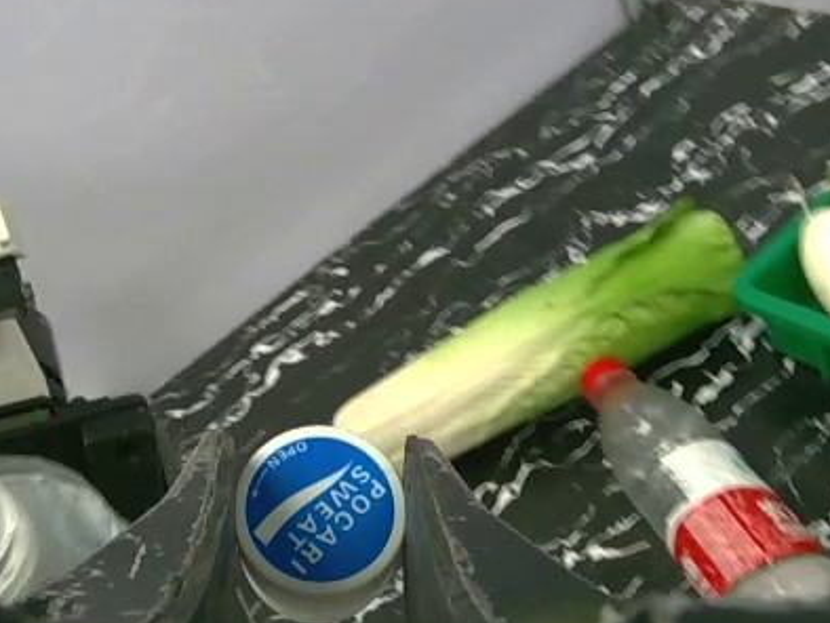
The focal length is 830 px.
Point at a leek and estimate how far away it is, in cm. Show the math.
Location: (654, 287)
Opposite edges: (515, 294), (573, 397)
Size in pixels = sqrt((573 - 515)^2 + (397 - 294)^2) = 118 px
True size: about 7.9 cm
Distance from the camera = focal length * true size / size in pixels = 830 * 7.9 / 118 = 55.6 cm
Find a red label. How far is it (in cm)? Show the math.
Location: (742, 529)
Opposite edges: (679, 561), (791, 512)
Size in pixels = sqrt((791 - 679)^2 + (561 - 512)^2) = 122 px
True size: about 5.8 cm
Distance from the camera = focal length * true size / size in pixels = 830 * 5.8 / 122 = 39.5 cm
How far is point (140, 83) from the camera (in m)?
0.748
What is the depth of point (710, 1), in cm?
82.7
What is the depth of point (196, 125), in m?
0.784
